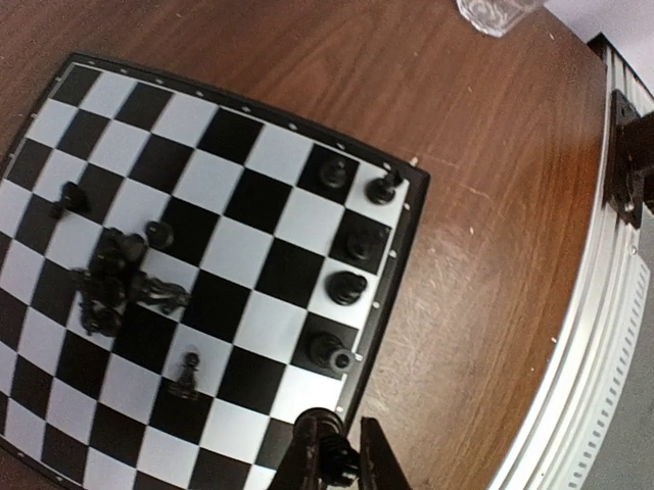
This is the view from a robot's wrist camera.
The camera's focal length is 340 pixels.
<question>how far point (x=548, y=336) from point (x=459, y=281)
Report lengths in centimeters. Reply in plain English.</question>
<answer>Point (x=459, y=281) lies at a distance from point (x=548, y=336) of about 10 centimeters.</answer>
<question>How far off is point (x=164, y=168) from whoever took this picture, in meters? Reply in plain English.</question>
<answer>Point (x=164, y=168) lies at roughly 0.18 meters from the camera.</answer>
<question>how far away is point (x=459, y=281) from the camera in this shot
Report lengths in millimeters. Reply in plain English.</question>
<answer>The depth of point (x=459, y=281) is 227 millimeters.</answer>
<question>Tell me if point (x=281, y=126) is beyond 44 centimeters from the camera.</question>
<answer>Nope.</answer>
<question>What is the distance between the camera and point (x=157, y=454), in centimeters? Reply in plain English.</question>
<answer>The estimated depth of point (x=157, y=454) from the camera is 15 centimeters.</answer>
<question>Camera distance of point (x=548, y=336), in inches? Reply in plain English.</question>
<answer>In this image, the depth of point (x=548, y=336) is roughly 9 inches.</answer>
